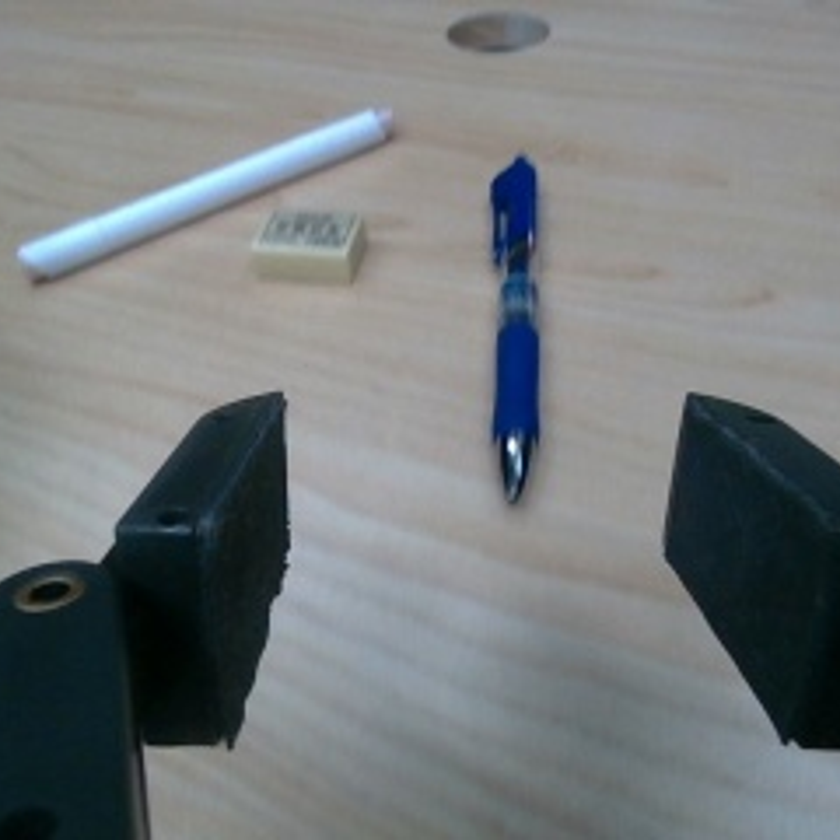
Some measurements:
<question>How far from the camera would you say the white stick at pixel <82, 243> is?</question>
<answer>0.251m</answer>
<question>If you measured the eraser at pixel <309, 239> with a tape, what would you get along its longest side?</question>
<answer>0.034m</answer>
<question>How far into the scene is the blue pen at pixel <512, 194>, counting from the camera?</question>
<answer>0.250m</answer>
